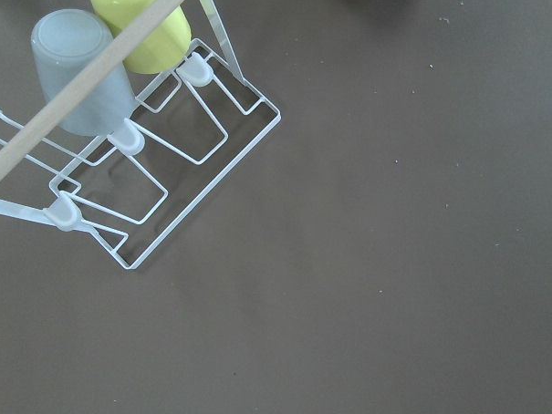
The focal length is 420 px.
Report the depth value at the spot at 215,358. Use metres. around 0.42m
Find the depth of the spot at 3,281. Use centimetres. around 45cm
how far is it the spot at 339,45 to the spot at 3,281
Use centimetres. around 44cm
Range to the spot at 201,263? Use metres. around 0.44m
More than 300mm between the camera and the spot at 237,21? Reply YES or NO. YES
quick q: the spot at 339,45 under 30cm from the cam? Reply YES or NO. NO
